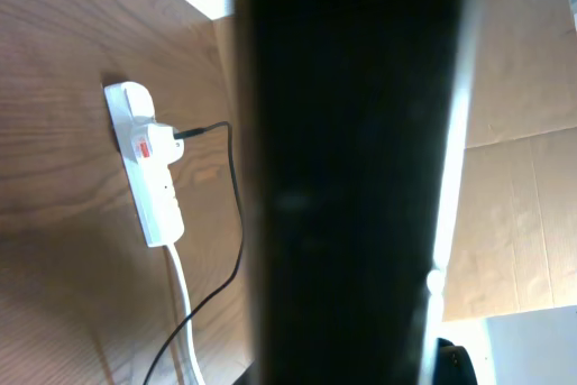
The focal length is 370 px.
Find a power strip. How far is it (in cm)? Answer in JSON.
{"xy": [150, 148], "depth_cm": 41.7}
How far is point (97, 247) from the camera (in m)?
0.37
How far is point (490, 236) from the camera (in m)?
0.83
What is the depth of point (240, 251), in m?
0.73
